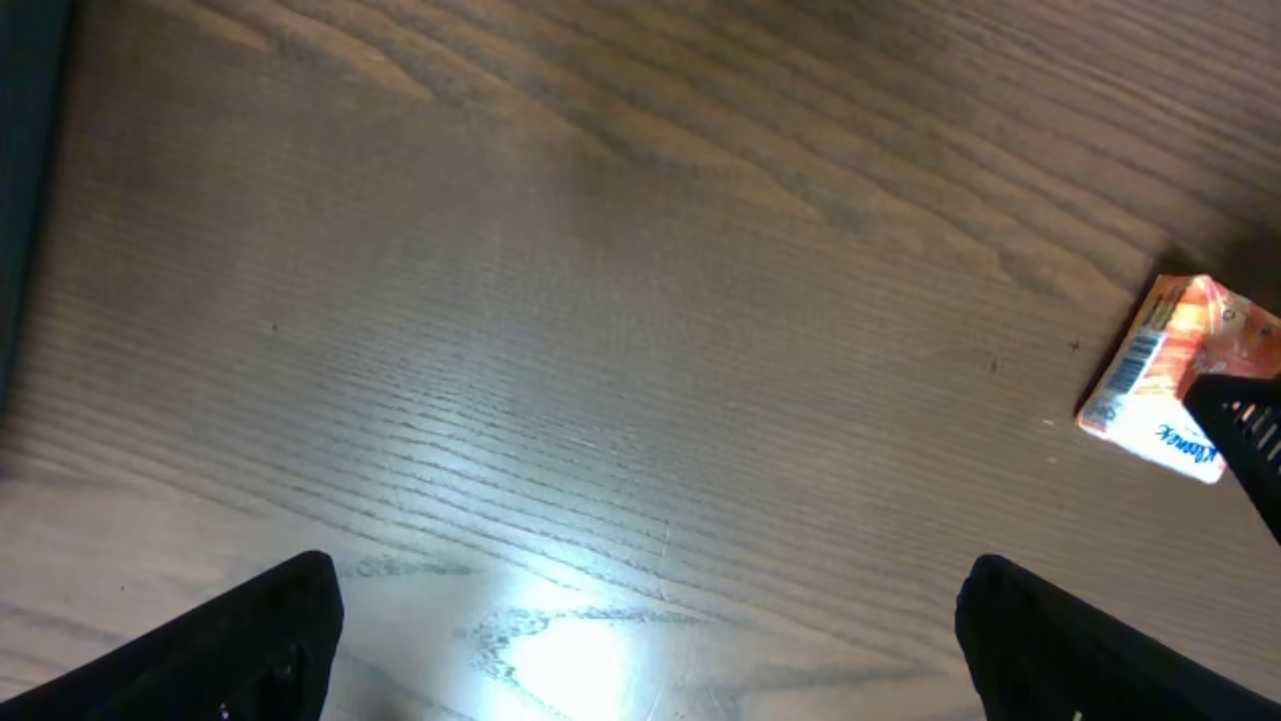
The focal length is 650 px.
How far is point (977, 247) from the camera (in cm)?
27.3
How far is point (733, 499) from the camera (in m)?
0.284
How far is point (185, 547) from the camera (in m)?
0.270
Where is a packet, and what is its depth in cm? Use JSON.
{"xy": [1203, 331], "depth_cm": 26.1}
